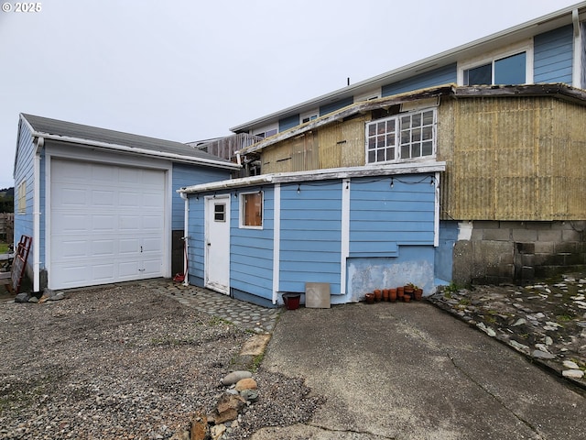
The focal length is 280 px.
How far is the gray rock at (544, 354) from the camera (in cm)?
306.8
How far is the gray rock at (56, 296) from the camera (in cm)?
589.8
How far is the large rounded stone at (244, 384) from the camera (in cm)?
260.4
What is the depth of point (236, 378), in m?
2.748
